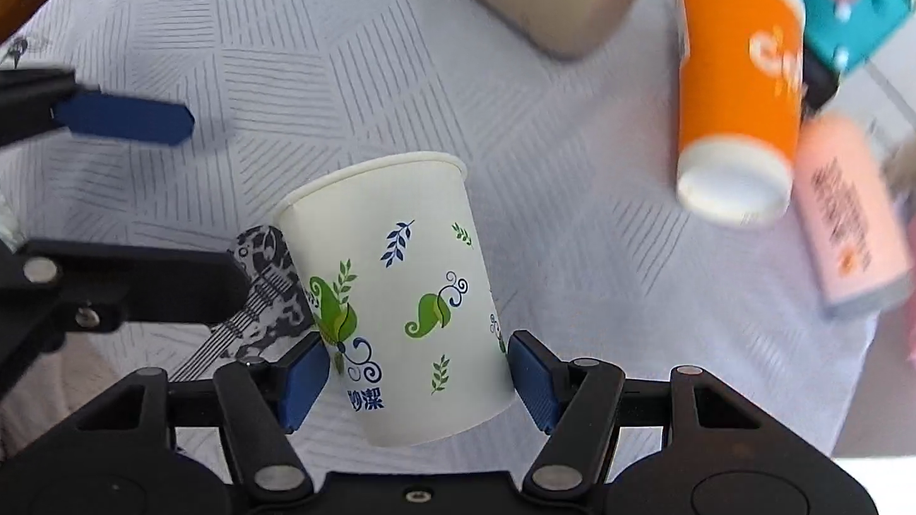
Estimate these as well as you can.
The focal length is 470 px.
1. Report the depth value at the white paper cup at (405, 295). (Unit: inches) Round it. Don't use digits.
Four inches.
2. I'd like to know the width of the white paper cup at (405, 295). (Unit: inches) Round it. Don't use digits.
Two inches.
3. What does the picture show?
A black gripper with blue pads is around a white paper cup with green and blue leaf designs, above a pale patterned cloth with orange and pink containers nearby.
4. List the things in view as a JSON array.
["white paper cup with leaf designs", "black gripper with blue pads", "orange container with a white end", "pink container with dark writing", "blurry beige object", "teal object", "pale patterned cloth"]
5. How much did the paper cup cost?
The photo doesn't show what the cup cost, so I can't tell.
